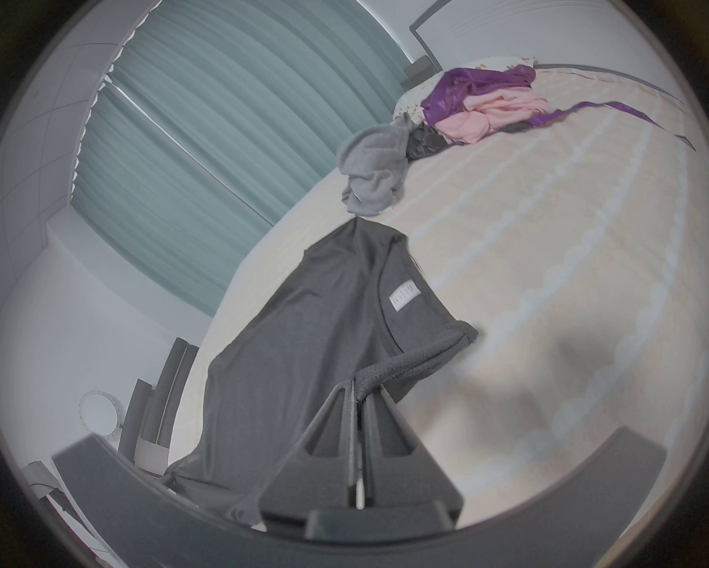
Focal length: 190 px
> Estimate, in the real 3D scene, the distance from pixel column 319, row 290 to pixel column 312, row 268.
approximately 2.5 inches
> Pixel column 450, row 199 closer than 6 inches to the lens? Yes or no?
no
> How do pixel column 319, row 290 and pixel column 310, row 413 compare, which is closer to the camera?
pixel column 310, row 413
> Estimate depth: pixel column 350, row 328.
approximately 8.4 inches
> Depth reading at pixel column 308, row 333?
approximately 10.2 inches
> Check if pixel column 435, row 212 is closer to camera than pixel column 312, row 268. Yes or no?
yes
